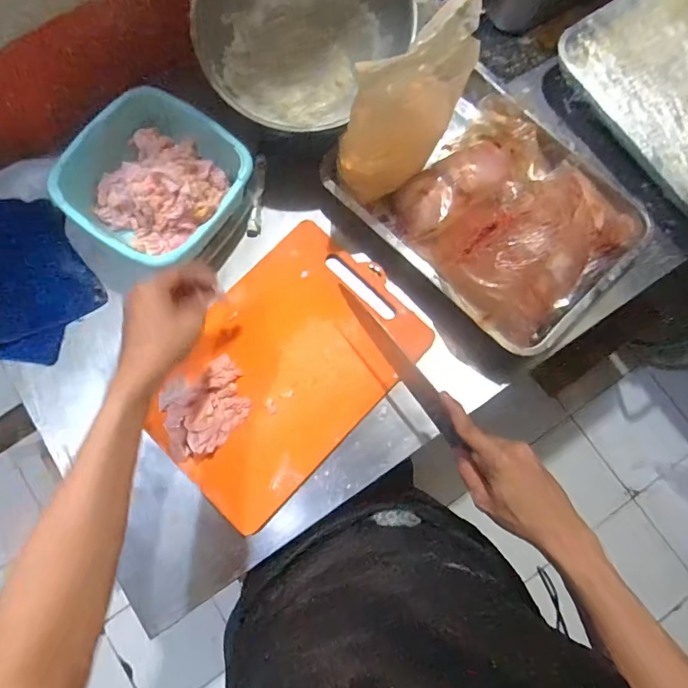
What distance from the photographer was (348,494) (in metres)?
0.573

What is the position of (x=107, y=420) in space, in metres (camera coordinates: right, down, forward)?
(-0.195, 0.063, 0.374)

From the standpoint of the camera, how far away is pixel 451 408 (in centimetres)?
49.6

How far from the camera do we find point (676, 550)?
1.360 m

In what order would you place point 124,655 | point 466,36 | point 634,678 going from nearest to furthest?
point 634,678 → point 466,36 → point 124,655

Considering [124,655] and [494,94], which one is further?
[124,655]

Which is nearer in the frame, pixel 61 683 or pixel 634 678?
pixel 61 683

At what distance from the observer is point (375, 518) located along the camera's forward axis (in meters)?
0.545

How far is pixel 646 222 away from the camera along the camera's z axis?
60.7 cm

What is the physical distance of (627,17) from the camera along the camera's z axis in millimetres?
654

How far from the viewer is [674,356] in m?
1.417

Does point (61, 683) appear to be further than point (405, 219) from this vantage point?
No

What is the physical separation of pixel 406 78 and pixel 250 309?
0.324 metres

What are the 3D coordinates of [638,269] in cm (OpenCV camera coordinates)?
(40.4, -10.2, 62.2)

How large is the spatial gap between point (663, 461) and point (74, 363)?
1.603 m

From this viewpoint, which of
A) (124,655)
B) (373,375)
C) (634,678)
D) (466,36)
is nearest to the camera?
(634,678)

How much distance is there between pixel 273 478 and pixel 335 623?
8.78 inches

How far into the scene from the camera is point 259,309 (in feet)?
1.985

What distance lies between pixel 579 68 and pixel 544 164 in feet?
0.503

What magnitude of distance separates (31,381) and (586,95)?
857 millimetres

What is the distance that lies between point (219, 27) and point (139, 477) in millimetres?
587

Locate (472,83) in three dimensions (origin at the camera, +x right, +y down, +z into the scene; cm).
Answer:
(18.5, -37.6, 65.3)

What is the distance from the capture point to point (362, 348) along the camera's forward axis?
0.600 metres
